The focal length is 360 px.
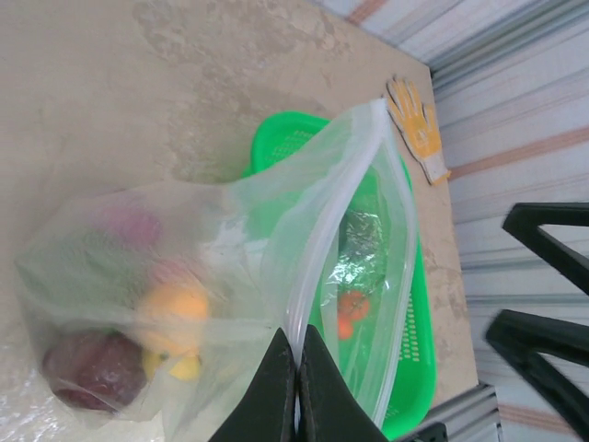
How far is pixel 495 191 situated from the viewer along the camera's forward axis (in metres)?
0.771

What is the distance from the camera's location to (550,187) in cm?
69.2

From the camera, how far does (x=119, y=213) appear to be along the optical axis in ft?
1.107

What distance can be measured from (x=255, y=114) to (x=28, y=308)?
34.1 centimetres

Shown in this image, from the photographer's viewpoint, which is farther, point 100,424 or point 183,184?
point 183,184

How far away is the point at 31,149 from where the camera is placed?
327mm

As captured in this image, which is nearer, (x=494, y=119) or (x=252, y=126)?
(x=252, y=126)

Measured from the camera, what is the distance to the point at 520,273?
725mm

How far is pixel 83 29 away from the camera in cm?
37.5

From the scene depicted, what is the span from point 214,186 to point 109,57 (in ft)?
0.586

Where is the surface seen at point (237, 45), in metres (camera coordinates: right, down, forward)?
(-0.074, -0.242, 0.499)

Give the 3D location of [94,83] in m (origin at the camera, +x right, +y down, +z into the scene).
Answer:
(-0.206, -0.142, 0.372)

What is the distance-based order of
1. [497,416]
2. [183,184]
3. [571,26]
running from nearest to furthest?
[183,184]
[571,26]
[497,416]

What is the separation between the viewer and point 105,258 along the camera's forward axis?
31.8cm

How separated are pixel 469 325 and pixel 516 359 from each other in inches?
27.69

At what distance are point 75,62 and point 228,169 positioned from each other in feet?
0.642

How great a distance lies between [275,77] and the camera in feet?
1.743

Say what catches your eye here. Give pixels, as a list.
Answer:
- stiffer whitish seal strip (324,219)
- bag (212,230)
